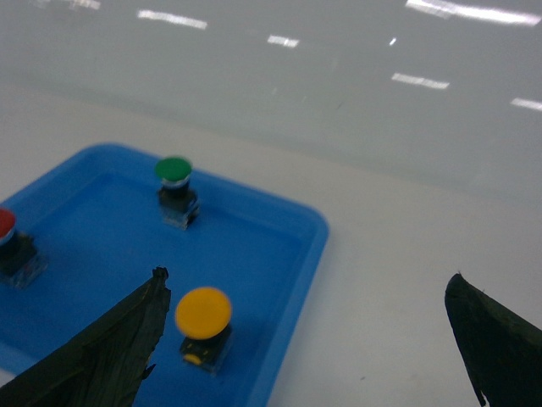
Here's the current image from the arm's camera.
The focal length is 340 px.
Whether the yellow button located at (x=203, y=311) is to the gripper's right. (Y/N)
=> N
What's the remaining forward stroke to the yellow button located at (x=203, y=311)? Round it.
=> The yellow button located at (x=203, y=311): 0.09m.
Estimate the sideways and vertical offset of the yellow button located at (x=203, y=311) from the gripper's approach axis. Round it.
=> The gripper should go 0.06m to the left and 0.11m down.
